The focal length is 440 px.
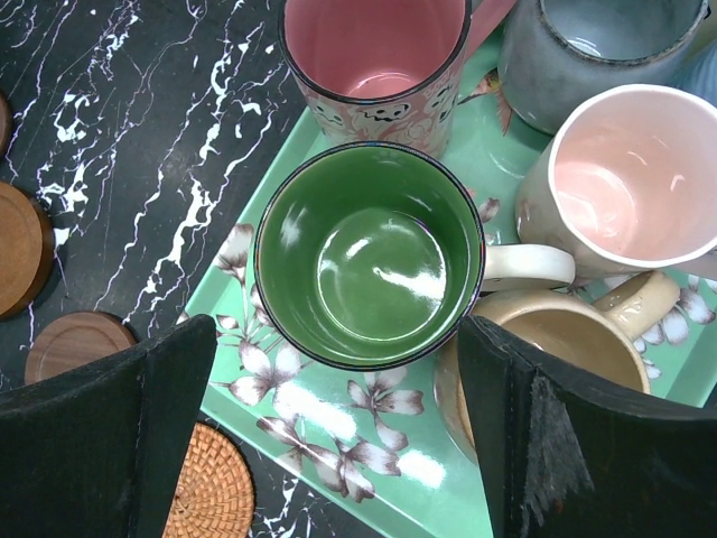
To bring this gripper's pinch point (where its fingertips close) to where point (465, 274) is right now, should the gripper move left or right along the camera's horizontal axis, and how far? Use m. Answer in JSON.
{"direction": "right", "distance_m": 0.058}

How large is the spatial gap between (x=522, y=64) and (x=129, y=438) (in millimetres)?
253

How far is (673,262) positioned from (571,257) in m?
0.04

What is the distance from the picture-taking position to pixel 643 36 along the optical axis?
257mm

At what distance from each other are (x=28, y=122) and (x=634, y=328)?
44.7 cm

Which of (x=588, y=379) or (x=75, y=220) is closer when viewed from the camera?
(x=588, y=379)

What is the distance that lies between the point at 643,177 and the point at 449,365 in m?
0.17

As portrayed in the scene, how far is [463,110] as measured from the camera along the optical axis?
12.03 inches

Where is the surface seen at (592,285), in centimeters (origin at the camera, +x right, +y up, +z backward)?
(15.1, -0.8, -28.4)

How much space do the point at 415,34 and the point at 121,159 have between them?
0.785 ft

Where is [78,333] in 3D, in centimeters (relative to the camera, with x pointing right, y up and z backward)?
(-20.5, -4.4, -32.0)

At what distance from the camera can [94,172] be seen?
1.113ft

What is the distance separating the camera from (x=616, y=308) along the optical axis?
0.21 meters

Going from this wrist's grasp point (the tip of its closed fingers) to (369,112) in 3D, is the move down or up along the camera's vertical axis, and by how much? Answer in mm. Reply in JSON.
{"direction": "up", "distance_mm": 89}

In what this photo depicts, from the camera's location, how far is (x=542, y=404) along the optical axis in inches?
3.33

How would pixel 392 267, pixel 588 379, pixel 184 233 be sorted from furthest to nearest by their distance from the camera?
pixel 184 233 → pixel 392 267 → pixel 588 379

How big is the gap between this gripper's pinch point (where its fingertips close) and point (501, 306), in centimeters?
9.8

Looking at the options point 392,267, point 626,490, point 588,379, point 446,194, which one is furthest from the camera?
point 392,267

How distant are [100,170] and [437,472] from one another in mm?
331

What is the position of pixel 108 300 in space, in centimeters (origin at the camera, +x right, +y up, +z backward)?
(-18.8, -2.1, -32.7)

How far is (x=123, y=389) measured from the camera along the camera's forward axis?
87 millimetres

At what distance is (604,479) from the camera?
6.5 cm

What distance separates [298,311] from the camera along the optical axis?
0.22 meters

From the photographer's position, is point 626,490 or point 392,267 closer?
point 626,490

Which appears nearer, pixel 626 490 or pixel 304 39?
pixel 626 490

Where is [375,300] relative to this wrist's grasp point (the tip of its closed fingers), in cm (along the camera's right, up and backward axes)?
(1.9, -0.1, -13.8)

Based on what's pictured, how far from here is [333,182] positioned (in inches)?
8.48
